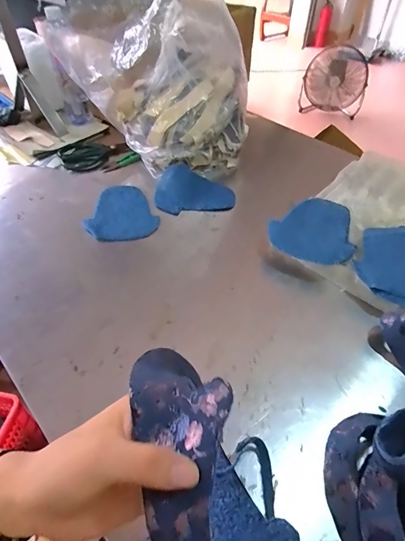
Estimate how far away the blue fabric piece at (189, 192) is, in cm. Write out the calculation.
Edge pixels: (162, 173), (230, 209)
True size: about 14.8 cm
Apparent size = sqrt((230 - 162)^2 + (209 - 173)^2) = 77 px
Focal length: about 340 px
Depth = focal length * true size / apparent size = 340 * 14.8 / 77 = 65.4 cm
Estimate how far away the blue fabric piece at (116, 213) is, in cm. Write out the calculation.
Edge pixels: (83, 221), (159, 221)
True size: about 13.9 cm
Apparent size = 159 - 83 = 76 px
Depth = focal length * true size / apparent size = 340 * 13.9 / 76 = 62.2 cm
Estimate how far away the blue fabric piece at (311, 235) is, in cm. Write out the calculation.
Edge pixels: (268, 229), (349, 229)
True size: about 13.0 cm
Apparent size = 349 - 268 = 81 px
Depth = focal length * true size / apparent size = 340 * 13.0 / 81 = 54.6 cm
